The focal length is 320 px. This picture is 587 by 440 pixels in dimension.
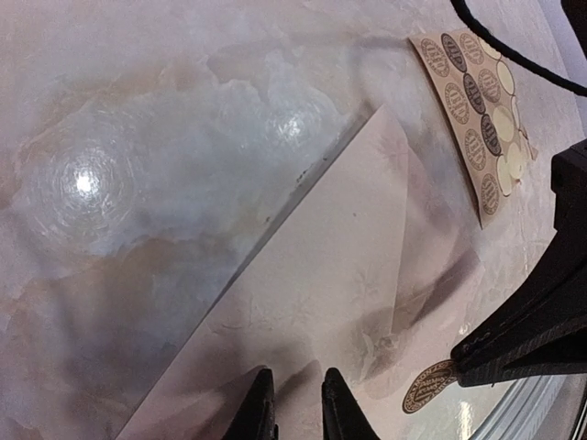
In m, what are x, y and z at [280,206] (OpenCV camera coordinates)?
(-0.005, -0.004, 0.104)

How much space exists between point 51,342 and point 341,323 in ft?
0.31

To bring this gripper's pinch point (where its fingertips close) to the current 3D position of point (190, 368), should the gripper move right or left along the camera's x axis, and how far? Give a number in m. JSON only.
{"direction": "left", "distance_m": 0.032}

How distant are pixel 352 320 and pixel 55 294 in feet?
0.32

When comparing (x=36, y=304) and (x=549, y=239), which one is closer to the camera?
(x=36, y=304)

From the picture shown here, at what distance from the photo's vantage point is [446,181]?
5.84 inches

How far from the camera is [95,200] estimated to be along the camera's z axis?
0.252 feet

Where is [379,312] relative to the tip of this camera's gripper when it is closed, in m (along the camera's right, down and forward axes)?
(0.032, -0.015, 0.027)

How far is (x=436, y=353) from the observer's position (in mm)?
140

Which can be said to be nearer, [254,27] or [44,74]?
[44,74]

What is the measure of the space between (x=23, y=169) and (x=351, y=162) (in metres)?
0.11

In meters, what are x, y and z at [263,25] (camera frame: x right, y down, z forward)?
(-0.011, -0.072, 0.104)

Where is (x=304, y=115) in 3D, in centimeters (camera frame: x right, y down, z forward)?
(0.4, -3.7, 11.0)

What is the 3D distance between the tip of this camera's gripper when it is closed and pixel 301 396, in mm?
15

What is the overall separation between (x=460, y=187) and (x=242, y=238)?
120mm

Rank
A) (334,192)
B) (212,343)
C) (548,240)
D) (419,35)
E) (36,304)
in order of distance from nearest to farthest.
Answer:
(36,304) → (212,343) → (334,192) → (419,35) → (548,240)

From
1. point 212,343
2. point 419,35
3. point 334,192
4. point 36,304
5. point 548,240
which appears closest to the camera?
point 36,304

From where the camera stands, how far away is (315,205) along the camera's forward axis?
4.33 inches

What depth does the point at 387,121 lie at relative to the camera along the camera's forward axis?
130mm

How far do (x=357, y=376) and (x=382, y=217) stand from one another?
0.208 ft

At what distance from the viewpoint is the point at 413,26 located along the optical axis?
147 mm

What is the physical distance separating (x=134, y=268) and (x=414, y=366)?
0.404 feet

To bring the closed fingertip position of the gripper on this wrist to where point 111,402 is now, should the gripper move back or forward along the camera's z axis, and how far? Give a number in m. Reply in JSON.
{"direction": "back", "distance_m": 0.020}

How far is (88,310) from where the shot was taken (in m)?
0.07

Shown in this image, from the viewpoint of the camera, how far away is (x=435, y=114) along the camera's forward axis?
0.15 metres

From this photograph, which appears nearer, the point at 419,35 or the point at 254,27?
the point at 254,27

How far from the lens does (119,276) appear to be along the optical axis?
0.259ft
